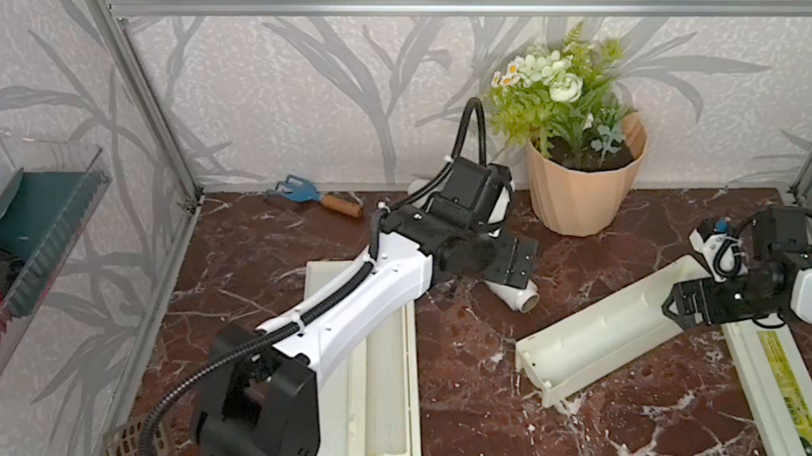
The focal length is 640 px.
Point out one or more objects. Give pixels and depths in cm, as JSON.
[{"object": "blue garden trowel", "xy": [291, 188], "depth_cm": 123.8}, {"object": "potted green plant", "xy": [559, 100], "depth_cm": 94.1}]
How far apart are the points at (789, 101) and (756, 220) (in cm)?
43.1
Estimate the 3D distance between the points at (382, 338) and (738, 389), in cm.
54.1
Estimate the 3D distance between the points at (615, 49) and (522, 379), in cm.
53.3
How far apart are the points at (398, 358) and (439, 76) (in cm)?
48.1
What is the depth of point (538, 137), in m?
1.02
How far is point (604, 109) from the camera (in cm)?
108.9
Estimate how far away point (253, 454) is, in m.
0.51
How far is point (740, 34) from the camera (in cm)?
103.3
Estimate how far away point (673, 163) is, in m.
1.24
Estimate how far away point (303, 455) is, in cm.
52.9
